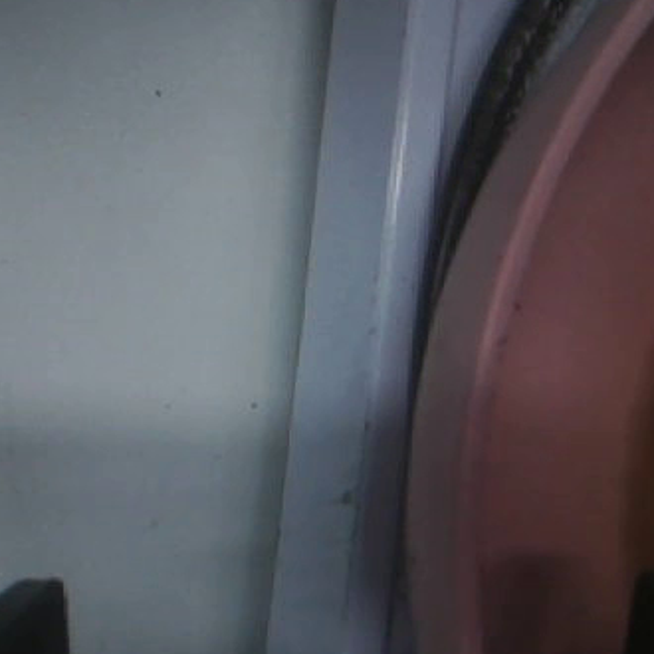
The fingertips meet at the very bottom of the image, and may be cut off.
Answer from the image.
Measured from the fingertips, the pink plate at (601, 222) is 8.7 cm away.
